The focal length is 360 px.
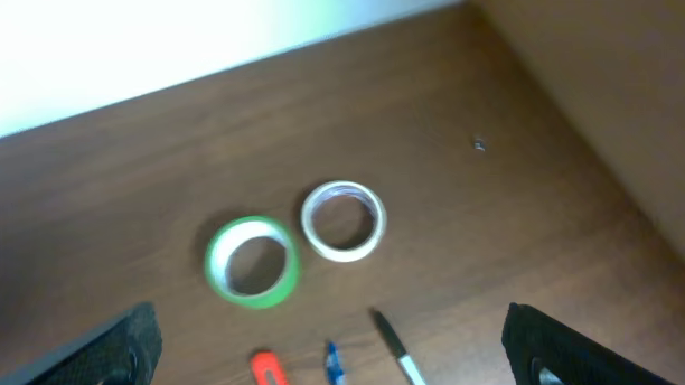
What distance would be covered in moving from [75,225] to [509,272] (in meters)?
0.512

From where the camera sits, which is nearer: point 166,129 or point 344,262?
point 344,262

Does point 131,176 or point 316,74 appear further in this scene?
point 316,74

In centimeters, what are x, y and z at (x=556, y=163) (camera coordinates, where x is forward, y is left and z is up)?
(47.7, -28.0, 3.7)

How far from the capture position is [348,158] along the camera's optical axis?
1.548 ft

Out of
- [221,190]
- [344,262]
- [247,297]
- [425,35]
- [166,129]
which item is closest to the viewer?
[247,297]

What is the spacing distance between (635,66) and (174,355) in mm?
589

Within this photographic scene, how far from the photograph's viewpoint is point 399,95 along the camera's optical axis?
20.37 inches

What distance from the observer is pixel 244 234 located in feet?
1.319

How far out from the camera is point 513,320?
0.093m

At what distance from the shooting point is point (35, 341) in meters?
0.371

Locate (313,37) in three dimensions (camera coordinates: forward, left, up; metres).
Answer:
(0.549, 0.044, 0.237)

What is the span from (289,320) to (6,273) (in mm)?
326

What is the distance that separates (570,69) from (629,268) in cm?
26.0

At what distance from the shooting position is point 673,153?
1.319 feet

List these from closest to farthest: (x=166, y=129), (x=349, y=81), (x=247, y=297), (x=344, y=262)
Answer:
(x=247, y=297) → (x=344, y=262) → (x=166, y=129) → (x=349, y=81)

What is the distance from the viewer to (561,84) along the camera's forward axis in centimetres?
50.6

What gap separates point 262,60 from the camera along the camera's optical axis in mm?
538

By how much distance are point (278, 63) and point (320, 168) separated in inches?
7.49

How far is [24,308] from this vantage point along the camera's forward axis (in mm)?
384

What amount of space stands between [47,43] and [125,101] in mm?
115

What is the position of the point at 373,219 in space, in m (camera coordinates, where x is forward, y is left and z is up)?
(0.435, -0.036, -0.032)
